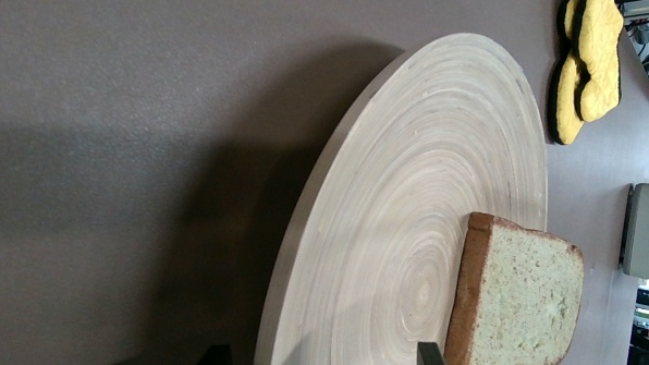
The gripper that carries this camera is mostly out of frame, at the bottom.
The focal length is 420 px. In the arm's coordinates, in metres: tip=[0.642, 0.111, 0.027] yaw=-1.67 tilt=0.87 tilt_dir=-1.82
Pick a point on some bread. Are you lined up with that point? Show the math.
Bread: at (516, 305)
Where the gripper would land, going straight down: (316, 356)
Offset right in the picture ≈ 0.185 m
Offset up in the picture ≈ -0.044 m, after correcting for the viewing angle (in raw pixels, the point is above the landing spot)
Picture right, in the arm's axes = (cos(yaw), sin(yaw)) = (cos(-1.67), sin(-1.67)) = (-0.099, -0.995)
Picture up, in the arm's axes = (-sin(yaw), cos(yaw)) = (0.995, -0.099)
Move = offset right × picture right + offset up × picture up = 0.185 × (-0.099, -0.995) + (-0.044) × (0.995, -0.099) = (-0.062, -0.180) m
Target = tip + move = (0.642, 0.111) + (-0.062, -0.180) = (0.580, -0.069) m
Distance to move = √((-0.062)² + (-0.180)²) = 0.190 m
Lined up (within 0.02 m)? 0.190 ≥ 0.02, so no
